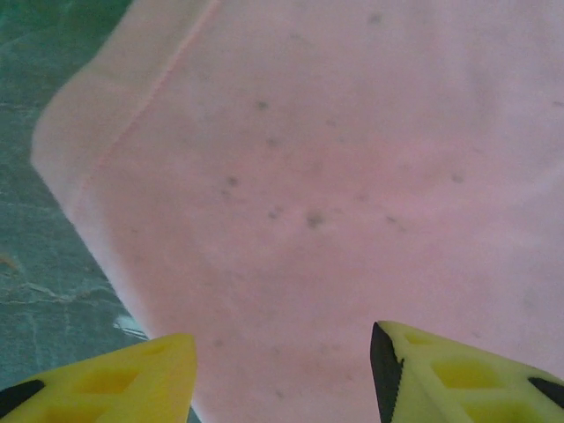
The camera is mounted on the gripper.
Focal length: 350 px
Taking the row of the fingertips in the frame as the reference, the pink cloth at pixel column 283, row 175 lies above it.
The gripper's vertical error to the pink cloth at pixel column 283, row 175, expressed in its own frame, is 3 centimeters up.
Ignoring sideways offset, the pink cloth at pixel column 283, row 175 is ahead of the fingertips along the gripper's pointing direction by 6 centimeters.
